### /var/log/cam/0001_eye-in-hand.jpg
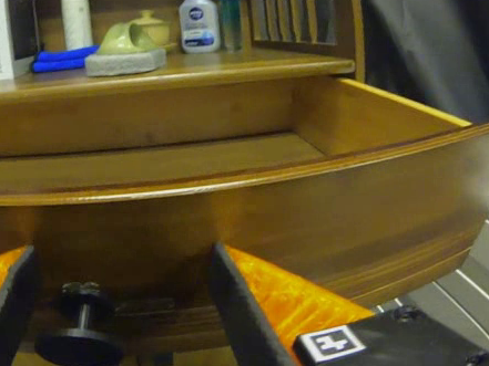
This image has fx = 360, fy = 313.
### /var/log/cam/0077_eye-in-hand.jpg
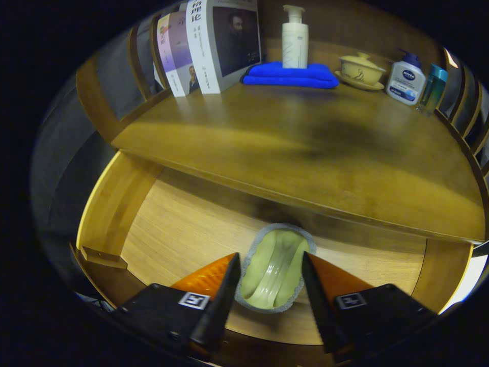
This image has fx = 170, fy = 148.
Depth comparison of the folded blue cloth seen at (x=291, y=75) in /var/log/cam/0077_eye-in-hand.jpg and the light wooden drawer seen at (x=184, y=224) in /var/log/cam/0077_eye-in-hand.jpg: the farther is the light wooden drawer.
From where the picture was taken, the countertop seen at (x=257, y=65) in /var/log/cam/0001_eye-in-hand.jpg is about 35 cm away.
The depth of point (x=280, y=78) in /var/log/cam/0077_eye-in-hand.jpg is 18 cm.
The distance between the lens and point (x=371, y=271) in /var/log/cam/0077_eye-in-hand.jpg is 14 cm.
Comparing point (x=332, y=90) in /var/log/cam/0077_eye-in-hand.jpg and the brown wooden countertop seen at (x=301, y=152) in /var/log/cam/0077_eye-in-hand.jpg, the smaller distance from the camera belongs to the brown wooden countertop seen at (x=301, y=152) in /var/log/cam/0077_eye-in-hand.jpg.
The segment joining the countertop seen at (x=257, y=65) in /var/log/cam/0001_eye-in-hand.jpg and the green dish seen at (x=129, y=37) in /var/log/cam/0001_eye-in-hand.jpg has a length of 13 cm.
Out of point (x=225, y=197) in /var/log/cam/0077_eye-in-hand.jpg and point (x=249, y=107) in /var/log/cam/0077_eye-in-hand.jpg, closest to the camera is point (x=249, y=107) in /var/log/cam/0077_eye-in-hand.jpg.
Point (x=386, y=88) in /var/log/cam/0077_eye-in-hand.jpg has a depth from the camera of 16 cm.
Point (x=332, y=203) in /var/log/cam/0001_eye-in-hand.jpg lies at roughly 16 cm from the camera.
